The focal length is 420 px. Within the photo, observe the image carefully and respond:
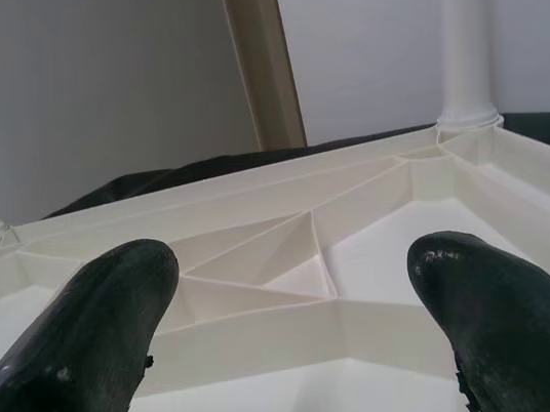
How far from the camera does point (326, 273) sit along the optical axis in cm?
25.2

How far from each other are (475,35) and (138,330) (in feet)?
1.363

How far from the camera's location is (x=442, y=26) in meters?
0.398

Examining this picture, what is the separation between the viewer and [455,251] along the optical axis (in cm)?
8.6

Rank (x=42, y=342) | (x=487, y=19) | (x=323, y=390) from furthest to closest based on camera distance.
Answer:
(x=487, y=19) → (x=323, y=390) → (x=42, y=342)

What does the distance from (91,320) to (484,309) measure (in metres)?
0.066

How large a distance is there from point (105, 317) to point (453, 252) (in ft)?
0.222

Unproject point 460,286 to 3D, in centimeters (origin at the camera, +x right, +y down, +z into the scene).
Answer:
(3.5, 1.5, 8.0)

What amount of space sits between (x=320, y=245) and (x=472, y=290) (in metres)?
0.207

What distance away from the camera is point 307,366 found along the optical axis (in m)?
0.190

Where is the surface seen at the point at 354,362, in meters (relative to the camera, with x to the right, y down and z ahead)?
(0.035, 0.070, 0.185)

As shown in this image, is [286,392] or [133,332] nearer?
[133,332]

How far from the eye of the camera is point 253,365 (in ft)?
0.638

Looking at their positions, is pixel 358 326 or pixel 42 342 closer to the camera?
pixel 42 342

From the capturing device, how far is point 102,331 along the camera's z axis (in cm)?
6.6

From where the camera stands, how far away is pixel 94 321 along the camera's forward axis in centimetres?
6.6

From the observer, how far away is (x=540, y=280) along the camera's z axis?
0.231 feet
